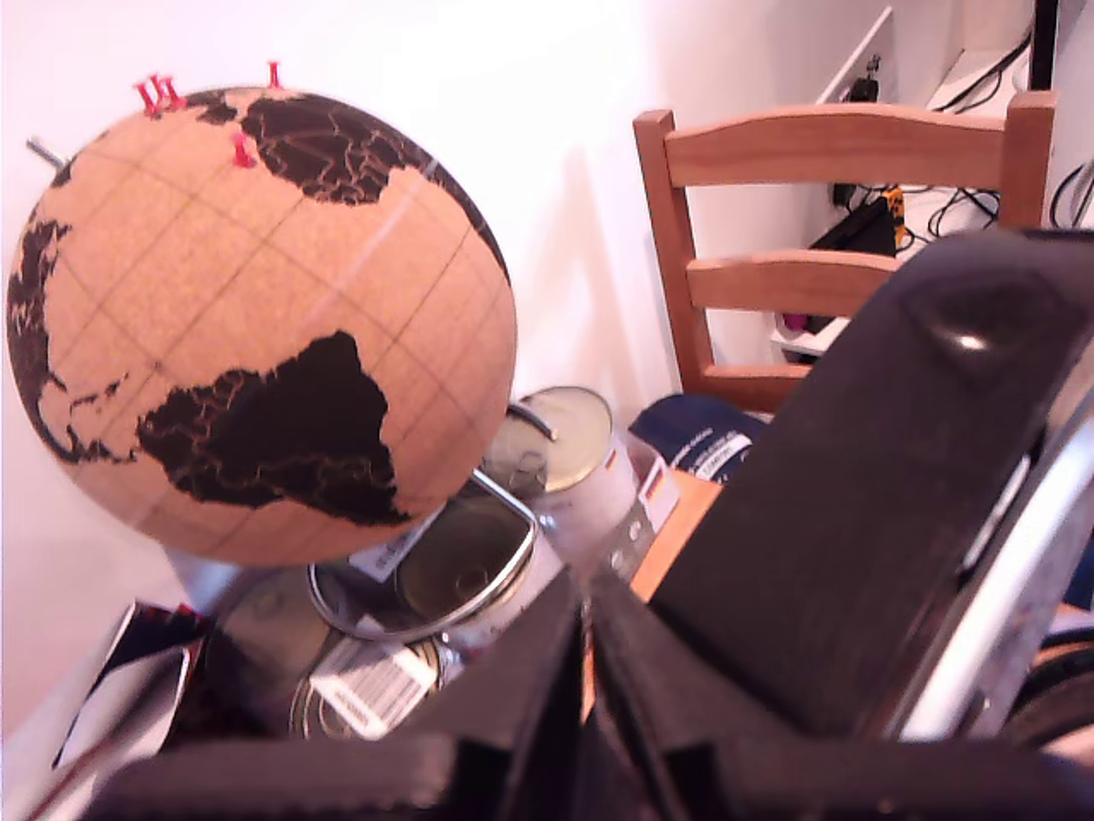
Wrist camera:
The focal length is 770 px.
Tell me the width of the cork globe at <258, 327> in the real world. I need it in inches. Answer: about 8.7 inches
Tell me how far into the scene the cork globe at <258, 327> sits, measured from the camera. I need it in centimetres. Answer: about 30.3 centimetres
